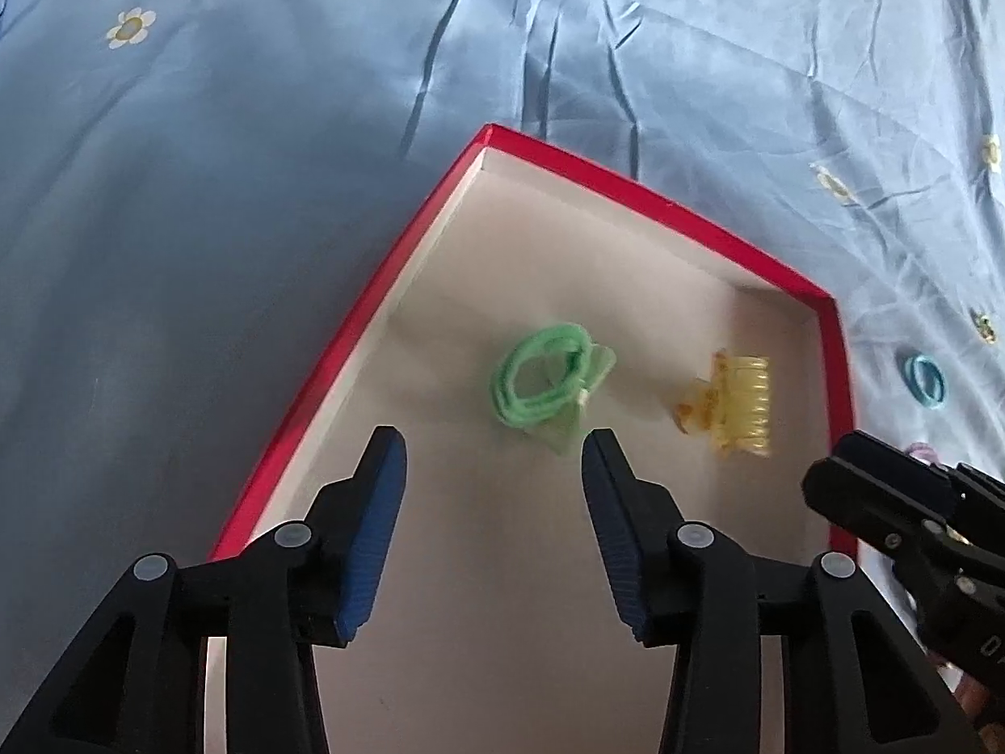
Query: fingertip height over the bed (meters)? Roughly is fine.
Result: The tips are 0.03m up.
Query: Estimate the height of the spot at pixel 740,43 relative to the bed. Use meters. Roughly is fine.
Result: Its height is 0.05m.
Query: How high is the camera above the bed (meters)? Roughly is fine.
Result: The camera is at 0.16m.
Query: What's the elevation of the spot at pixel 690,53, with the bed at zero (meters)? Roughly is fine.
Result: Its height is 0.03m.
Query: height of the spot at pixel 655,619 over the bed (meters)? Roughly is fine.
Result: It's 0.08m up.
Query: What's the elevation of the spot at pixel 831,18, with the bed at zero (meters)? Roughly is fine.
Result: It's 0.11m up.
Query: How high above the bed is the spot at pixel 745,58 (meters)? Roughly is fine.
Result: Its height is 0.04m.
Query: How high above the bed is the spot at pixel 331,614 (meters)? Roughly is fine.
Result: Its height is 0.07m.
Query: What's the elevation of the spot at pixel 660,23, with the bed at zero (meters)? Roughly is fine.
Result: It's 0.05m up.
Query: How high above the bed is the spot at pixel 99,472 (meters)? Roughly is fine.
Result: It's 0.00m up.
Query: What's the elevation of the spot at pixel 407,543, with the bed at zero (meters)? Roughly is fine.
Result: Its height is 0.00m.
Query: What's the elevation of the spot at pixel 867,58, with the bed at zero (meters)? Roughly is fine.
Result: Its height is 0.09m.
